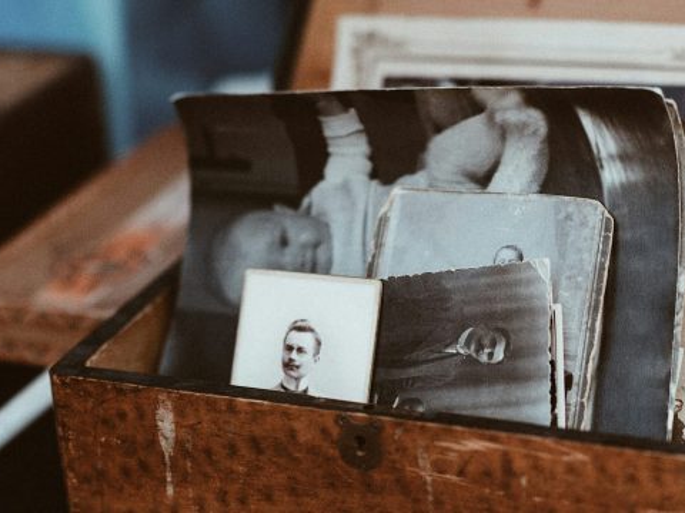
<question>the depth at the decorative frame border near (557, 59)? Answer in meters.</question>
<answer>0.819</answer>
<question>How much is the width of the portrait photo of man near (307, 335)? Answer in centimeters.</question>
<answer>6.1</answer>
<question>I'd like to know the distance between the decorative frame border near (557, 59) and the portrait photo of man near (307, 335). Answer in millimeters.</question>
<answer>217</answer>
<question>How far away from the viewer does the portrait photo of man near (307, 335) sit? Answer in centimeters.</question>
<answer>70.1</answer>
